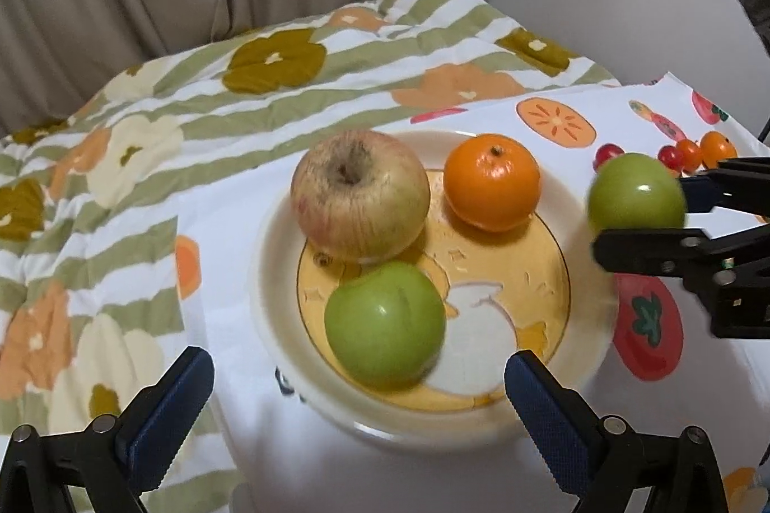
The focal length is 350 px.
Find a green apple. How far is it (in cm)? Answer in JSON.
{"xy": [384, 324], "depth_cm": 13.5}
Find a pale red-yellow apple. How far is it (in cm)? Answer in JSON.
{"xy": [360, 195], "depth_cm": 15.4}
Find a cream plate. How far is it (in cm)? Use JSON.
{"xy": [274, 324], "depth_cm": 15.5}
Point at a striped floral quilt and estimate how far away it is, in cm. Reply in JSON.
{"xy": [139, 145], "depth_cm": 61.2}
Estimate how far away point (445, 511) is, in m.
0.124
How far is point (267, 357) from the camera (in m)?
0.175
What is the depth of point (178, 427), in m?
0.078
